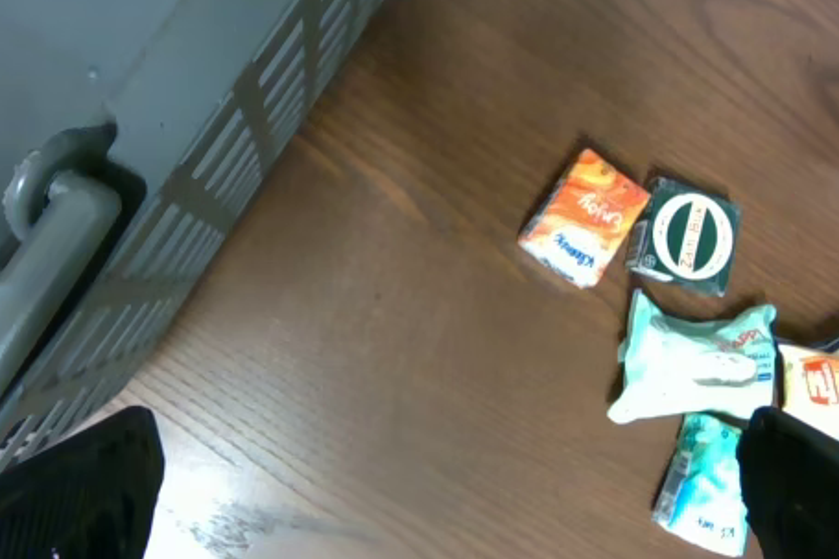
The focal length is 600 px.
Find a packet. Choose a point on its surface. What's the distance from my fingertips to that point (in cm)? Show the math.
Where the fingertips would meet: at (439, 443), depth ≈ 9.5 cm
Packet: at (701, 366), depth ≈ 36.6 cm
Forward = object depth − fingertip depth = 36.6 − 9.5 = 27.1 cm
Right of the fingertips ≈ 15.8 cm
Down from the fingertips ≈ 4.9 cm
Straight-line distance = √(forward² + right² + down²) = √(27.1² + 15.8² + 4.9²) = 31.7 cm
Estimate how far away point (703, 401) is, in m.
0.368
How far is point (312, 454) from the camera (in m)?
0.355
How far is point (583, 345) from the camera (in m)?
0.391
